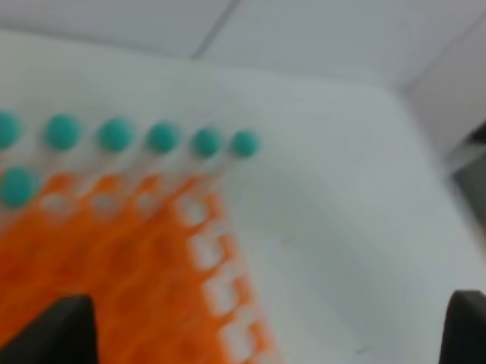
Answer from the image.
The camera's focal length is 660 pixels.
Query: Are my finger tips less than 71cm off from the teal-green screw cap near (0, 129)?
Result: Yes.
